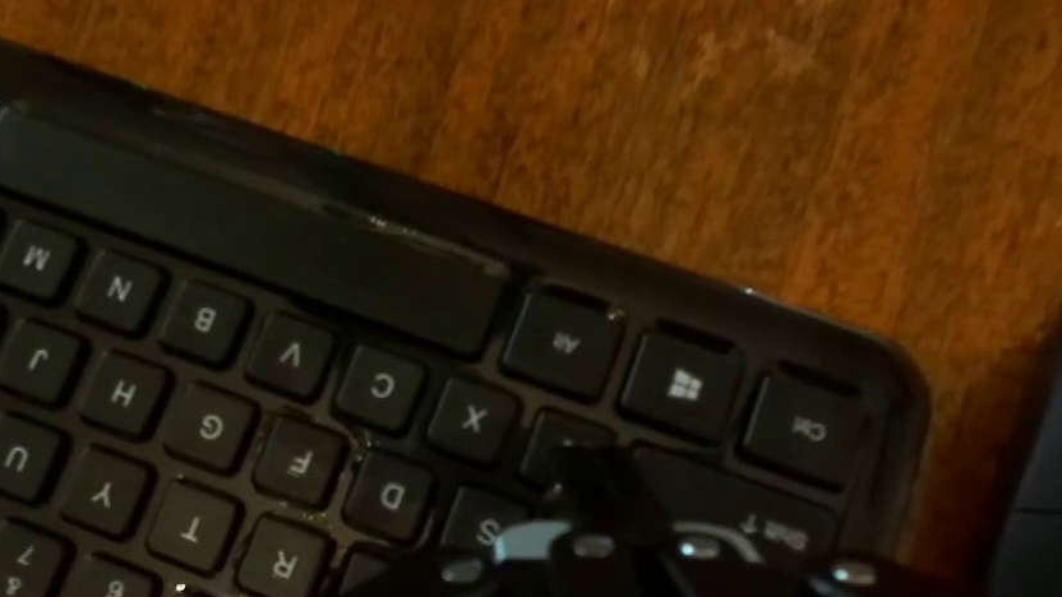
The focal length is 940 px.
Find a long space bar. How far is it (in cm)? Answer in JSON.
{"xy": [333, 263], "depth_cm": 18.6}
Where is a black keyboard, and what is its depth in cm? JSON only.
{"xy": [72, 365], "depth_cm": 18.5}
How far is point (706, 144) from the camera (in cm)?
19.9
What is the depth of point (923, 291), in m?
0.192
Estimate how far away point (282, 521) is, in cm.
17.7
